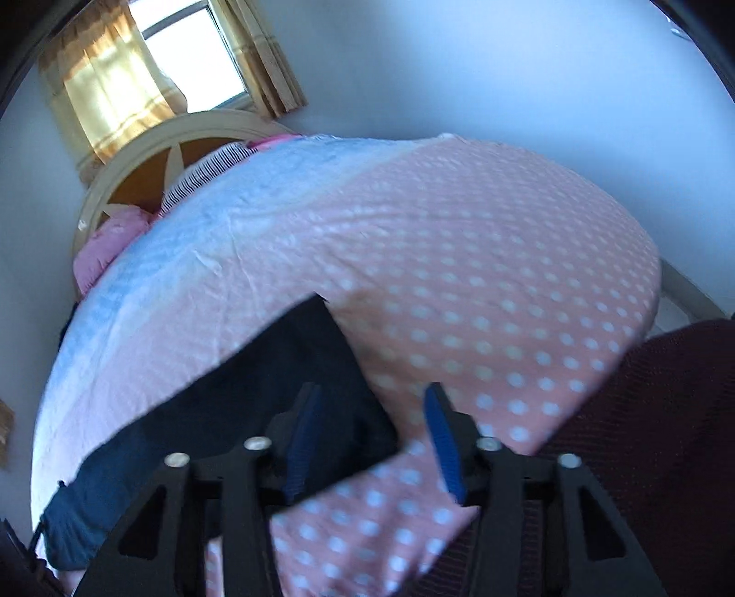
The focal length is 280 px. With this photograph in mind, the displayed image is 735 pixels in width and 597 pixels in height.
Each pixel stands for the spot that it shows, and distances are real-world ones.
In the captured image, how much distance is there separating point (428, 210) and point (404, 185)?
0.273ft

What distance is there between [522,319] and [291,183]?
55.0cm

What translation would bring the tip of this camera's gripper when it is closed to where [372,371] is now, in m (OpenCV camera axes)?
(0.001, -0.001, 0.049)

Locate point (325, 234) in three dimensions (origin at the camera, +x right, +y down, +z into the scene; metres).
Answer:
(-0.049, -0.092, 0.307)

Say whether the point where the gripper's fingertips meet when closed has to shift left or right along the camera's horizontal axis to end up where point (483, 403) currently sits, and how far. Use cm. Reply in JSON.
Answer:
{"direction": "right", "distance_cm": 6.3}

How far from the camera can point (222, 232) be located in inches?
19.62

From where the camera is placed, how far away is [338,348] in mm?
175

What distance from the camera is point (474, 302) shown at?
0.614 ft

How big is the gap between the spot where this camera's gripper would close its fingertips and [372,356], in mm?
56

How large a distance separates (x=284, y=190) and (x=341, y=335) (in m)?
0.471

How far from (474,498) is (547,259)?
0.659 ft

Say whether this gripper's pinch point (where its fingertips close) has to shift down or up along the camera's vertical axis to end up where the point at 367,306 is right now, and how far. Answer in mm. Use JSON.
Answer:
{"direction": "up", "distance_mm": 44}

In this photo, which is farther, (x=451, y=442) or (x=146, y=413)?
(x=146, y=413)

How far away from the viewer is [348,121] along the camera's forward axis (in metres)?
1.644

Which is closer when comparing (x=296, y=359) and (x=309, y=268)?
(x=296, y=359)

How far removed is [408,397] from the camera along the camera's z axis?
0.161m

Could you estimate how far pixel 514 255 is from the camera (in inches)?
8.08

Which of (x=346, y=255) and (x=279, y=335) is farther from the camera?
(x=346, y=255)

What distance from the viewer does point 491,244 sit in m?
0.218

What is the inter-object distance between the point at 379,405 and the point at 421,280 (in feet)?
0.337

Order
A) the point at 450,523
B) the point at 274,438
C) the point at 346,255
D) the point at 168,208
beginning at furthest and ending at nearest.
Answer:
the point at 168,208 → the point at 346,255 → the point at 450,523 → the point at 274,438

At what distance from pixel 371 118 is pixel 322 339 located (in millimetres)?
1930

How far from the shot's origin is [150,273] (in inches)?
21.45

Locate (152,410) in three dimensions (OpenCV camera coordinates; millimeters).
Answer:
(-196, 85, 187)

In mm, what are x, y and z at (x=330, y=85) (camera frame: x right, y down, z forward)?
(-265, -1558, 1425)

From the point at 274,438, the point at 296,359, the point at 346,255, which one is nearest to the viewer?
the point at 274,438

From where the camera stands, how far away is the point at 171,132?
43.74 inches
